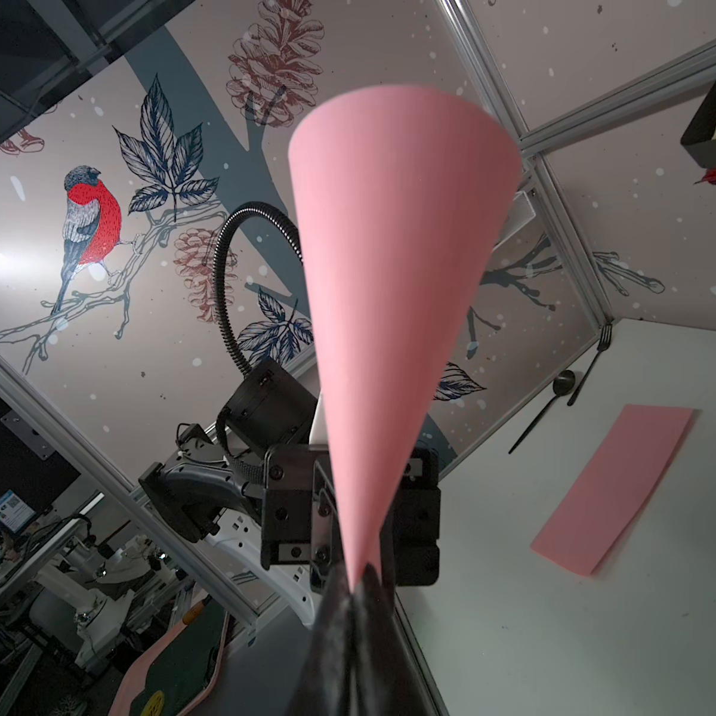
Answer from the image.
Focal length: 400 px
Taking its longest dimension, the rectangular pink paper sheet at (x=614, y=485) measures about 30.2 centimetres.
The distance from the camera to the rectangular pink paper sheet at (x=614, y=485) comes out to 60.1 centimetres.
